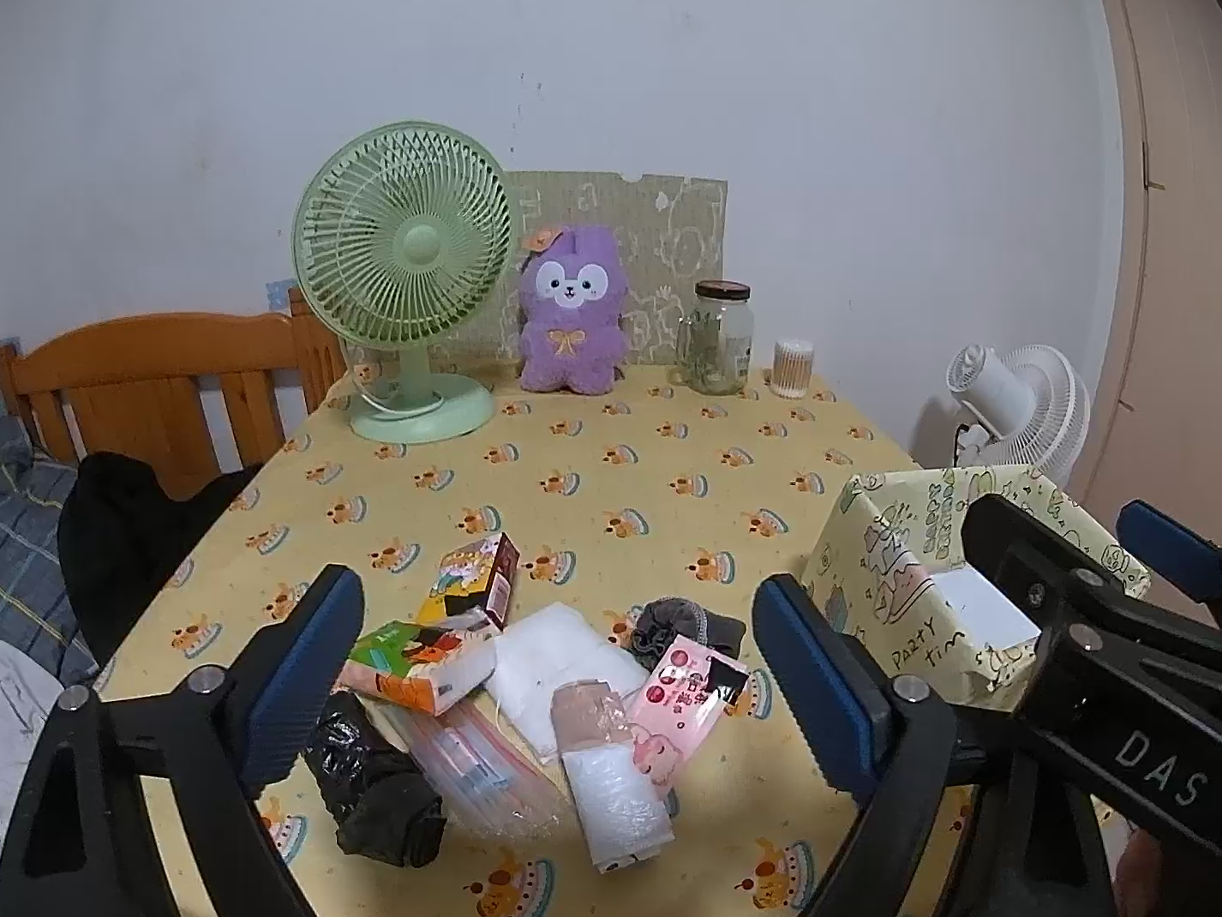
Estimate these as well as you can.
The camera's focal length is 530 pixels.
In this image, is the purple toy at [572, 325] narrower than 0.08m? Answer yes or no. no
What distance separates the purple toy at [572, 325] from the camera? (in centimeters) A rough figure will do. ~64cm
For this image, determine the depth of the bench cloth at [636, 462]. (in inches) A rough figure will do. ~20in
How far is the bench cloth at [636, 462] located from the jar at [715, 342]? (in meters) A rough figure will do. ~0.23m
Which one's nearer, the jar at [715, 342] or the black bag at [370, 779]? the black bag
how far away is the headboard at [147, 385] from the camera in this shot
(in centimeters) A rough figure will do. ~73cm
